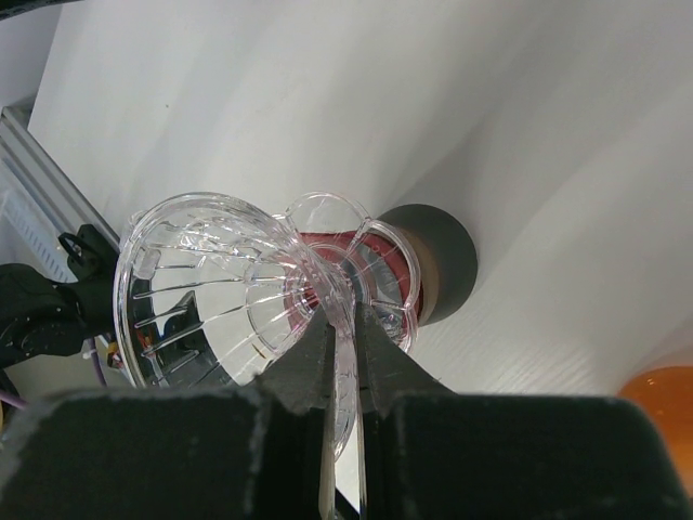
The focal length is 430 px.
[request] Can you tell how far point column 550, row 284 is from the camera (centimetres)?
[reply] The camera is 28.6 cm from point column 550, row 284.
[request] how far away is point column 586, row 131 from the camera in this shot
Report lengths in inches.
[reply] It's 10.4 in away.
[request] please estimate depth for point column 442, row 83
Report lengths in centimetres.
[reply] Somewhere near 29.8 cm.
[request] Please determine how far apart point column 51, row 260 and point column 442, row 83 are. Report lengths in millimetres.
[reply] ~537 mm
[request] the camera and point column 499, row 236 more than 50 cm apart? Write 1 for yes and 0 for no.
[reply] 0
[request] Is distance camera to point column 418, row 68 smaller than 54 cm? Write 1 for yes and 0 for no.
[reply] 1
